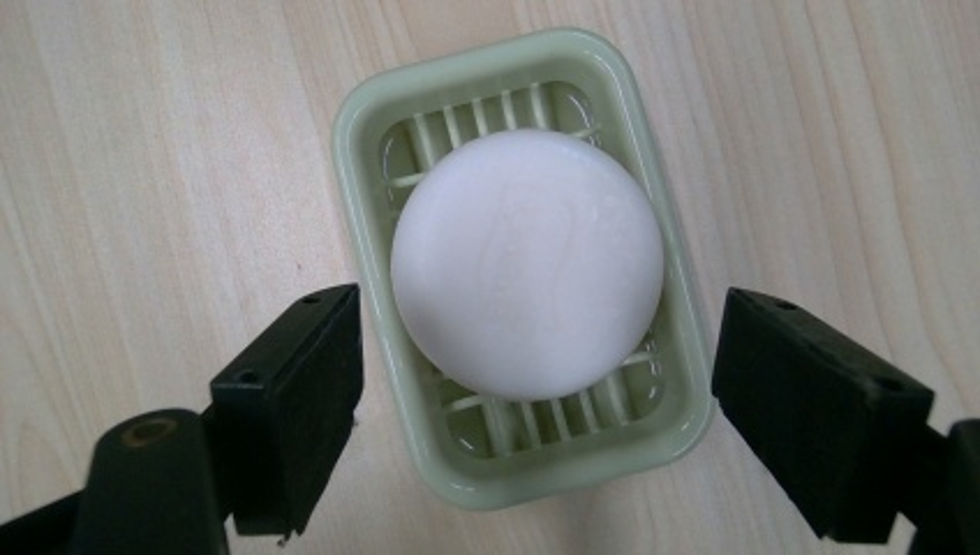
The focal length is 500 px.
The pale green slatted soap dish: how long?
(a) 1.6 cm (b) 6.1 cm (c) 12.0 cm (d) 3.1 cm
(c)

